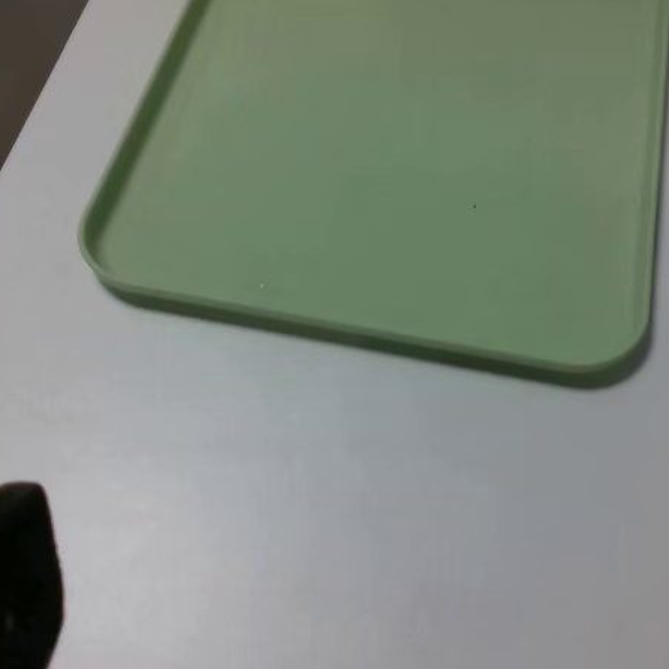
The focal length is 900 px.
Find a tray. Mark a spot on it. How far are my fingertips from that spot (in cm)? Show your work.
Where the fingertips would meet: at (424, 537), depth ≈ 12.4 cm
Tray: at (386, 148), depth ≈ 44.5 cm
Ahead = object depth - fingertip depth = 44.5 - 12.4 = 32.1 cm
Right of the fingertips ≈ -1.0 cm
Down from the fingertips ≈ -11.2 cm
Straight-line distance = √(ahead² + right² + down²) = √(32.1² + (-1.0)² + (-11.2)²) = 34.0 cm
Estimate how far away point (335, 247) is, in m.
0.412
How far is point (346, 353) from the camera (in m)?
0.385
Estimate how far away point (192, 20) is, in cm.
49.0
